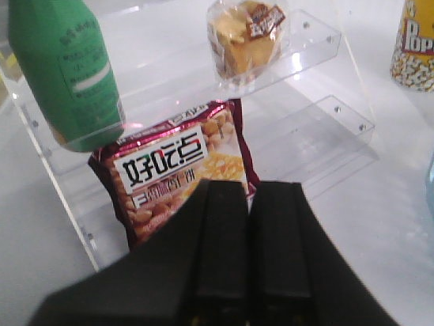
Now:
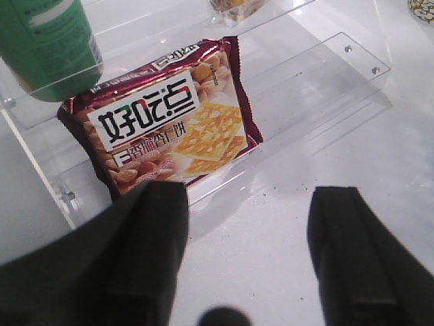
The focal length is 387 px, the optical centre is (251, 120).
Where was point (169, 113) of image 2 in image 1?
[181, 161]
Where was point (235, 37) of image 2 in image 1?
[239, 99]
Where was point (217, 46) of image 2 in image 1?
[223, 106]
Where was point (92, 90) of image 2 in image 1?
[118, 142]
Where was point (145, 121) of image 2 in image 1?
[161, 168]
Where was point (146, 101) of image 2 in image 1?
[163, 151]
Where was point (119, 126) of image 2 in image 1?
[139, 172]
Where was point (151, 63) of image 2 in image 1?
[167, 120]
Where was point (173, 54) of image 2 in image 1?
[186, 113]
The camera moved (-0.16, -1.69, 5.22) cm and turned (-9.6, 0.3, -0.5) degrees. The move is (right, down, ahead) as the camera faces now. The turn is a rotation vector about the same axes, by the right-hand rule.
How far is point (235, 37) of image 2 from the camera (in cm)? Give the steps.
Same point in image 1: (239, 99)
Lens distortion: small
Corrected for the turn = (239, 99) rotated by (9.6, -0.3, 0.5) degrees = (237, 33)
Shift in y = 33 - 37 = -4 px, too small to triangulate
Estimated depth: about 32.0 cm
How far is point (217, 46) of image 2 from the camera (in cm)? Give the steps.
Same point in image 1: (223, 106)
Lens distortion: small
Corrected for the turn = (223, 106) rotated by (9.6, -0.3, 0.5) degrees = (221, 40)
Shift in y = 40 - 46 = -6 px, too small to triangulate
Estimated depth: about 31.1 cm
